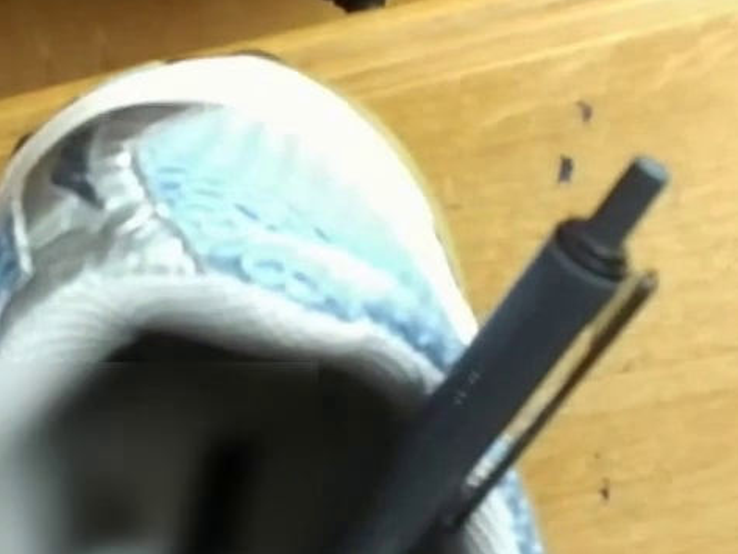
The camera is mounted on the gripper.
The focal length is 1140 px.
As seen in the photo, which lies farther from the camera: pixel column 726, row 289 or the slim dark-grey plastic-looking pen at column 481, row 398?

pixel column 726, row 289

Pixel column 473, row 113 and pixel column 2, row 442: which one is nearer to the camera?

pixel column 2, row 442

Does the camera see pixel column 579, row 39 from a shorter distance than pixel column 250, row 312? (yes/no)

No.

If I'm looking through this camera, how far away is pixel column 147, row 28? In meters, please. Roughly is fine. Leave out the unit.

0.56

Tell me the distance from the viewpoint to pixel column 707, row 56. In meters, please. Roughly is fine. Leave out the unit.

0.23

How far apart, point to point, are the slim dark-grey plastic-looking pen at column 481, row 398 and pixel column 473, row 113? In meters, please. Roughly is fine. Leave out the unit.

0.10

